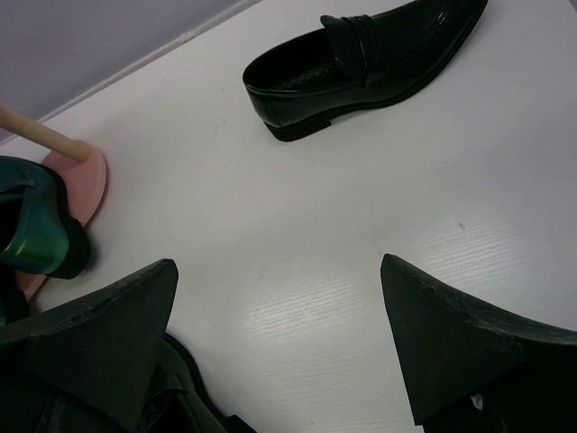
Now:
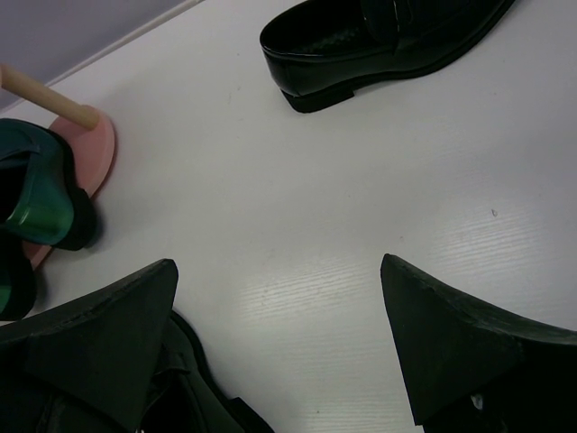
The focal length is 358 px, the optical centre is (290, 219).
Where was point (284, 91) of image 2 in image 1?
[267, 123]
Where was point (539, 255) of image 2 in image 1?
[504, 262]
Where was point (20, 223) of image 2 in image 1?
[16, 253]
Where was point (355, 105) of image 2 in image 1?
[332, 134]
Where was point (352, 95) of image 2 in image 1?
[330, 124]
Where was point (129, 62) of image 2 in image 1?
[119, 98]
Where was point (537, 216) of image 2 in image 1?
[500, 227]
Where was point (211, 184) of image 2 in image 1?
[201, 210]
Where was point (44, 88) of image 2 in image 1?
[37, 125]
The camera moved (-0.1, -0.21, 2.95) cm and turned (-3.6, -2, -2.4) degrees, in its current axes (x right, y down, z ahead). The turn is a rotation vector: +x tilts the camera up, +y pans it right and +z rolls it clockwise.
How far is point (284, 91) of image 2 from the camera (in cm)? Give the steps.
Match in image 1: (267, 123)
Lens distortion: small
With the camera's turn undone = (267, 123) rotated by (3.6, 2, 2.4) degrees = (284, 98)
Disparity in y = 98 - 91 = 7 px, too small to triangulate
Depth by eye ≈ 43.1 cm
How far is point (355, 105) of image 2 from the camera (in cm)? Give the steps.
Match in image 1: (332, 134)
Lens distortion: small
With the camera's turn undone = (332, 134) rotated by (3.6, 2, 2.4) degrees = (350, 112)
Disparity in y = 112 - 105 = 7 px, too small to triangulate
Depth by eye ≈ 42.8 cm
